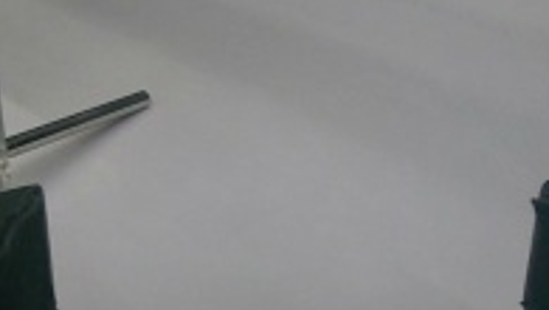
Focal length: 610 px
What's the camera's distance to the pin located at x=54, y=133 (cm)?
=> 19.2 cm
Guess how far the surface at x=260, y=9 is from the lens. Use cm.
=> 27.0 cm
Find which of the surface at x=387, y=54 and the surface at x=525, y=204 lies farther from the camera.
=> The surface at x=387, y=54
I'm wondering how far the pin located at x=54, y=133 is from the surface at x=536, y=125. Use cm.
=> 16.3 cm
Please report the distance between the lens and the surface at x=32, y=77. Use cm.
=> 22.3 cm
Which is at less depth: the surface at x=491, y=297 or the surface at x=536, y=125?
=> The surface at x=491, y=297
How much distance lies between the surface at x=32, y=77 and the surface at x=387, y=54, point to point (cm)?
=> 13.7 cm
Estimate the camera's range to the surface at x=68, y=35. Use cm.
=> 24.7 cm
